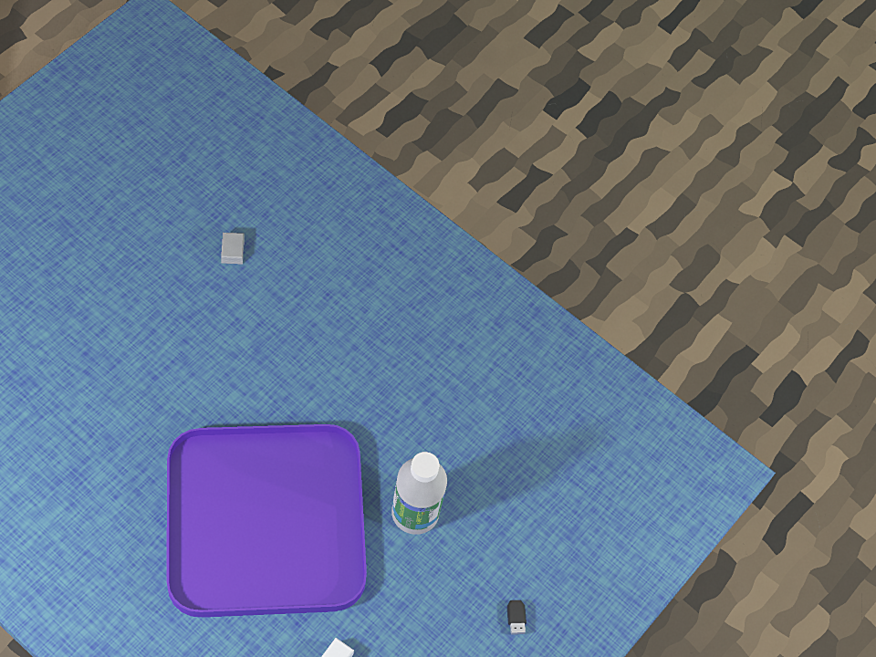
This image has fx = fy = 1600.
[request] Work out how far the bottle at (x=419, y=494) is from the camera's viewpoint. (Unit: meters) Round it.
[reply] about 1.7 m
[request] Straight-line distance, the plug at (x=516, y=616) to the point at (x=762, y=231)? (Unit: meters) Round it.
[reply] about 1.5 m
[request] Would you say the plug at (x=516, y=616) sits under 4 m away from the camera?
[reply] yes
[request] For this photo, is the point at (x=762, y=231) or the block at (x=232, y=248) closer to the camera?
[reply] the block at (x=232, y=248)
[request] What's the z-distance of the tray at (x=265, y=520) from the camera? (Unit: meters) Round it.
[reply] about 1.8 m
[request] The block at (x=232, y=248) is how far from the point at (x=301, y=481)? (Unit: meters) Round it.
[reply] about 0.3 m
[request] If I'm looking through this camera, how far away is the point at (x=301, y=481)? (Unit: meters) Round it.
[reply] about 1.9 m
[request] Estimate depth: the point at (x=361, y=497). (Unit: meters) Round it.
[reply] about 1.8 m
